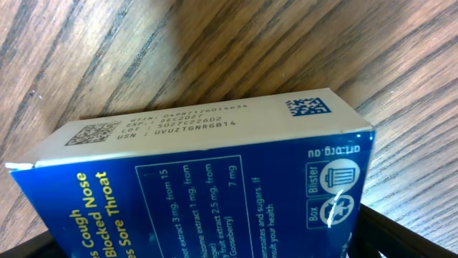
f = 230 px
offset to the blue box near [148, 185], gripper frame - Left 1.9 cm, up 3.5 cm and back 2.6 cm
